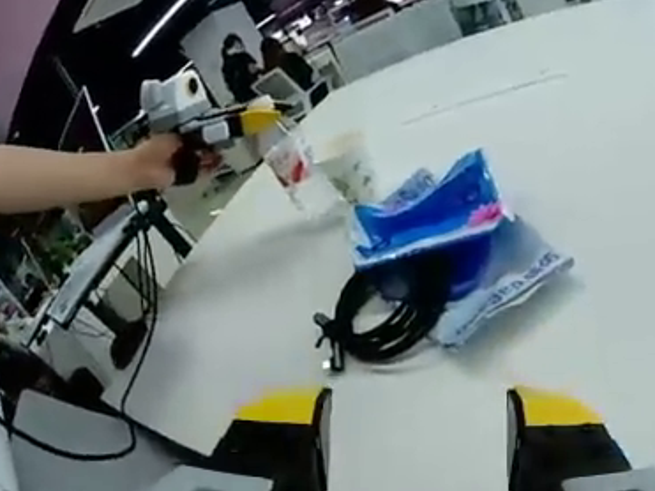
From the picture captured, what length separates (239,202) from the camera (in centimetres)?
81.1

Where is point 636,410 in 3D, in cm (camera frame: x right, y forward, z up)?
(15.2, 12.8, -9.1)

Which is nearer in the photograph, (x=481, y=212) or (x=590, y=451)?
(x=590, y=451)

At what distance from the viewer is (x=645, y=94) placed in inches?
11.62

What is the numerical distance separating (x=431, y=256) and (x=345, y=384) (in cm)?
12.1

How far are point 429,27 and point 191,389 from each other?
1256 mm

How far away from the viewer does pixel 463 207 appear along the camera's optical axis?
0.284 meters

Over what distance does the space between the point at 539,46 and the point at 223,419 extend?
0.826 meters

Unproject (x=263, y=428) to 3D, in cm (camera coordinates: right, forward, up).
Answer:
(-1.8, 8.3, -4.4)

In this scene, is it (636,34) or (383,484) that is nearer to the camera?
(383,484)

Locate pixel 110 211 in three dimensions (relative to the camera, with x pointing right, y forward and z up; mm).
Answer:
(-434, 640, 59)

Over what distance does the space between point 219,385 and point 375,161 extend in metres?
0.384

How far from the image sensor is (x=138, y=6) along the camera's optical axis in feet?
10.924

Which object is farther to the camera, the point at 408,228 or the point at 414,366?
the point at 408,228

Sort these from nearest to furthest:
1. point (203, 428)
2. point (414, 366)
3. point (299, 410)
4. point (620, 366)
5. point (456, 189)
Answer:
point (299, 410) → point (620, 366) → point (414, 366) → point (456, 189) → point (203, 428)

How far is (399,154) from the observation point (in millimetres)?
527

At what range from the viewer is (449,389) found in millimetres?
216

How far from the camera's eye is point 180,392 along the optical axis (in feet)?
1.292

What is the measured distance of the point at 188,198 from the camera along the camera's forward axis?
4.755m

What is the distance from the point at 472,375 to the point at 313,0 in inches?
152.81

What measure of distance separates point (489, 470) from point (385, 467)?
6.6cm

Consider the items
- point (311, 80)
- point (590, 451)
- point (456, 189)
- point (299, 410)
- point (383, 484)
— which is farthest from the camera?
point (311, 80)

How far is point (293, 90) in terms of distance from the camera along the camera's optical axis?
9.999 feet
